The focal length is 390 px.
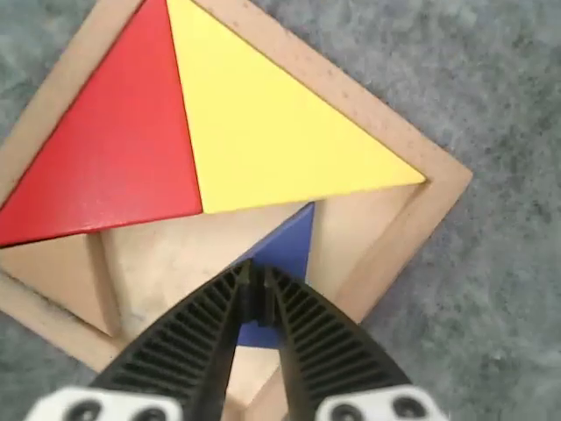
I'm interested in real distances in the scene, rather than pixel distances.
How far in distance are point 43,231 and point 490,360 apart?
15.3cm

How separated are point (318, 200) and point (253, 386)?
67 mm

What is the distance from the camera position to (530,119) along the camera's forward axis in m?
0.130

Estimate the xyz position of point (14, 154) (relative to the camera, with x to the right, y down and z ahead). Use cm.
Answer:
(-8.4, -1.7, 12.1)

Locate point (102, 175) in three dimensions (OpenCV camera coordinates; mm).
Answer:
(-58, -11, 122)

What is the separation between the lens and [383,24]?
0.126 m

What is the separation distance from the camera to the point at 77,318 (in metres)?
0.128

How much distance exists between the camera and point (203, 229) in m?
0.131

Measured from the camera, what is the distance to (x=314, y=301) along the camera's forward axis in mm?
106

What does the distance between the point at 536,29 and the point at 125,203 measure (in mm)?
142

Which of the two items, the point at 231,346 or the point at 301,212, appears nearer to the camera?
the point at 231,346

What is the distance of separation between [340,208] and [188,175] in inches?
1.95

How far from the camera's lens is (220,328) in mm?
95

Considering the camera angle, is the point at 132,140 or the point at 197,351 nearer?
the point at 197,351

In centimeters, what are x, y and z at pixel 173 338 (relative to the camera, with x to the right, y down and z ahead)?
(-2.6, 2.9, 8.9)

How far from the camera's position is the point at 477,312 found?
135mm

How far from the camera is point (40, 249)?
0.409ft

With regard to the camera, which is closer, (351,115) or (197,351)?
(197,351)

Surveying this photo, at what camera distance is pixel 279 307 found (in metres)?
0.105

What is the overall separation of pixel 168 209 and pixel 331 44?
0.241 ft

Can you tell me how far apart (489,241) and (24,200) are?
0.491 ft
